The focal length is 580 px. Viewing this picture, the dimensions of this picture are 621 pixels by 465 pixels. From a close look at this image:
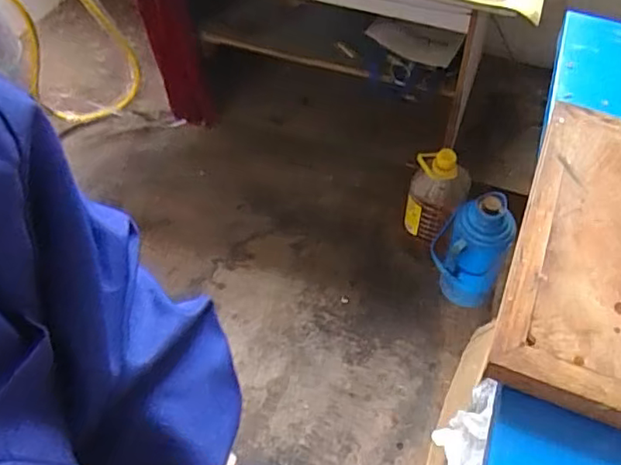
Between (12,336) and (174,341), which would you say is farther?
(174,341)

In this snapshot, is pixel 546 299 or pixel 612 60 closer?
pixel 546 299

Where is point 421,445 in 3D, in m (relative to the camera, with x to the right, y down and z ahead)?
(0.253, 0.463, 1.313)

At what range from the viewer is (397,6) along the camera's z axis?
3.792ft

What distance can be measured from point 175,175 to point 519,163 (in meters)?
0.954

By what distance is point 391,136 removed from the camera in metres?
1.521

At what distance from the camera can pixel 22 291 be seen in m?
0.295

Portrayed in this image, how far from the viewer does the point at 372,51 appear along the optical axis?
1.350 metres

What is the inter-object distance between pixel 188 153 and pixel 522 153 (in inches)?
38.67

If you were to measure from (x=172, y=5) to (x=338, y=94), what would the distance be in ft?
1.499

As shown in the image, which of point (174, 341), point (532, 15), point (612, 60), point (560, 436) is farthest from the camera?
point (532, 15)

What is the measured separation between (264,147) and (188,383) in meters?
1.351

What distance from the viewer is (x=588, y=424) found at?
611mm

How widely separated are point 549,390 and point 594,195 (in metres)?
0.277

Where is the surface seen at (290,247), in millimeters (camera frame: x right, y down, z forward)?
(-43, 33, 1580)

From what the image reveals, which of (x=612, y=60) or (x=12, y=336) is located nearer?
(x=12, y=336)

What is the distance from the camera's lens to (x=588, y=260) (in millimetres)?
672

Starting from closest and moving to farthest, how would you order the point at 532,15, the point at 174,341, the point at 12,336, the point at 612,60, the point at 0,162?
1. the point at 0,162
2. the point at 12,336
3. the point at 174,341
4. the point at 612,60
5. the point at 532,15

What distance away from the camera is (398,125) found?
1479 millimetres

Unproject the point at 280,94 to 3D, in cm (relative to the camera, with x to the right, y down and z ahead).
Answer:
(-7.8, -38.6, 160.0)

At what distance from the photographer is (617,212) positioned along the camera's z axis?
71.2 cm

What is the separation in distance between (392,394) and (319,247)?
424 mm

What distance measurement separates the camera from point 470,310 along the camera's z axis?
1.472 metres
